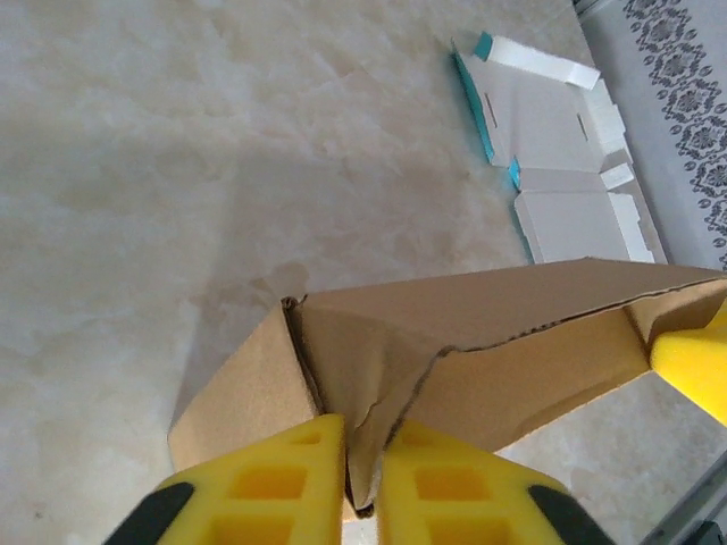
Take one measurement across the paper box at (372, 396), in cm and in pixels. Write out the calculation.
True size ~ 19.6 cm
Edges: (177, 421), (648, 361)
Apparent size = sqrt((648 - 177)**2 + (421 - 361)**2) = 475 px
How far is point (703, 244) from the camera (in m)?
0.640
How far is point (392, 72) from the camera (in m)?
0.389
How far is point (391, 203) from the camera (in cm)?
34.4
